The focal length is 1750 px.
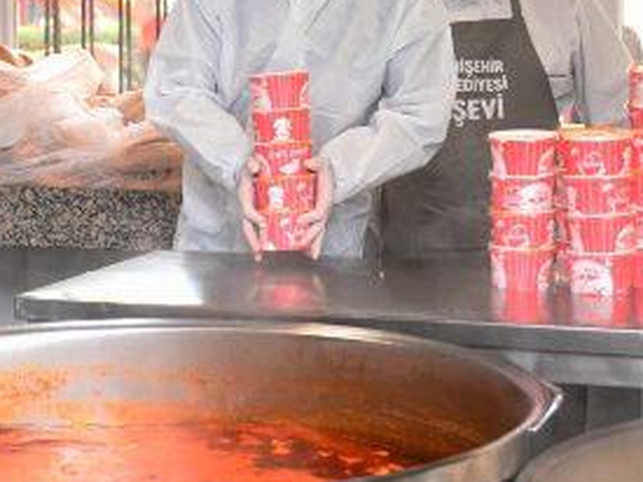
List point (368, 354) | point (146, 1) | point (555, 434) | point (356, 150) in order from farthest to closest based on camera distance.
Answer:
1. point (146, 1)
2. point (356, 150)
3. point (555, 434)
4. point (368, 354)

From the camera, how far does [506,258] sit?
2.48 metres

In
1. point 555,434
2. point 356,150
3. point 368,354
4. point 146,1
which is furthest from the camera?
point 146,1

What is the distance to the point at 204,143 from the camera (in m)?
3.15

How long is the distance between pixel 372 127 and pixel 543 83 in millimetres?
771

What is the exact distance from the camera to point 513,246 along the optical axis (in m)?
2.47

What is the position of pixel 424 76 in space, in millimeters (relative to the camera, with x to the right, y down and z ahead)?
(192, -309, 3299)

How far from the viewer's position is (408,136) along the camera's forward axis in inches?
126

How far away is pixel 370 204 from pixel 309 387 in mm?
1364

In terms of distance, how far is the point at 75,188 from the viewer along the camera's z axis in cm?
414

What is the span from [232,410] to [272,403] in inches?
2.0

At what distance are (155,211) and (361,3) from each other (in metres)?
0.97

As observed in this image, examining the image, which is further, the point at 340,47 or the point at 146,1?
the point at 146,1

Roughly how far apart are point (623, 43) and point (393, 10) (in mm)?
936

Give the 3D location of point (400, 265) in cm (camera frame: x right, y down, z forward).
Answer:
(12, 4, 276)

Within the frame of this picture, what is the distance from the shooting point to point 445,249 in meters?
3.87

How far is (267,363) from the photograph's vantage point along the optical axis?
2143mm

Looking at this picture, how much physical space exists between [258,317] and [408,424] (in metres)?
0.34

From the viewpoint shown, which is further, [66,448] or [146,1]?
[146,1]

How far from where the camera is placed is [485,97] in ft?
12.6

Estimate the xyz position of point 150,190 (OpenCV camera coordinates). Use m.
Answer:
(-0.40, -0.12, 4.08)

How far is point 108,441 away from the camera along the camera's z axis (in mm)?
2130
